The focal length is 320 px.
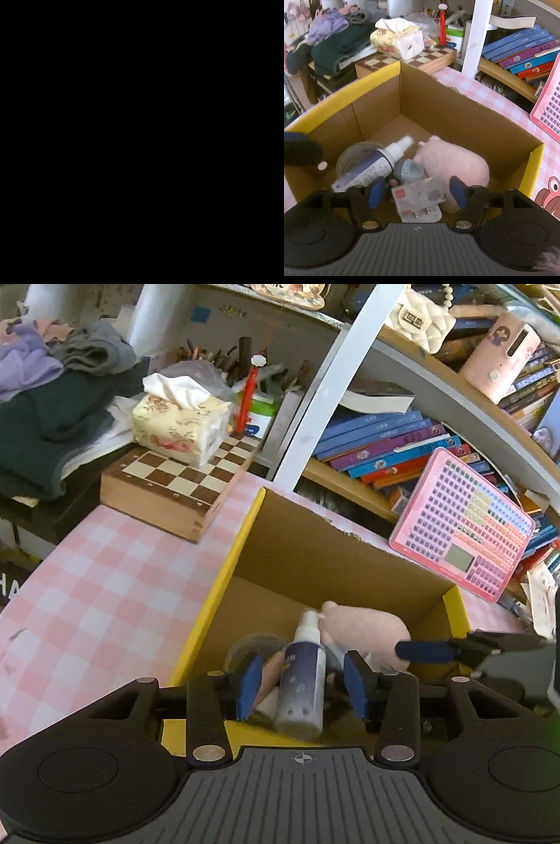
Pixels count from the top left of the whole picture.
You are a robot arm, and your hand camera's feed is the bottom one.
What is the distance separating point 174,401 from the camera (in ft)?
1.194

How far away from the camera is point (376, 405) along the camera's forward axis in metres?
0.481

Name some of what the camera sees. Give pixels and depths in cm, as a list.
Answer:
- pink checked tablecloth (89,577): 28.4 cm

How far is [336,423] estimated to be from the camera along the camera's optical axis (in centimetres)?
55.8

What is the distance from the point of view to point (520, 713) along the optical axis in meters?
0.059

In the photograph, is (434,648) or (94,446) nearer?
(434,648)

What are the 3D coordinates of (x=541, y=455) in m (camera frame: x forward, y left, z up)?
(0.438, -0.488, 0.218)

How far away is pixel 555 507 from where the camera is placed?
0.694 m

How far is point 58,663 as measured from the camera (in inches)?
8.41

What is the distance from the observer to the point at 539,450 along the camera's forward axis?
1.419ft

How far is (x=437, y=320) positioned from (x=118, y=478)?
50.4 centimetres

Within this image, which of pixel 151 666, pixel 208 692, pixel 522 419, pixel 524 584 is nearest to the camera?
pixel 208 692

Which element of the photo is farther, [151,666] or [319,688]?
[151,666]

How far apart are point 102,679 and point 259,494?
0.207m

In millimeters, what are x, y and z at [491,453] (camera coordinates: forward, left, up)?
(643, -518, 285)

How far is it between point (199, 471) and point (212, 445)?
4.1 centimetres

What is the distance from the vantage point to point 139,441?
1.241ft

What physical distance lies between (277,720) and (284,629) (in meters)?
0.149
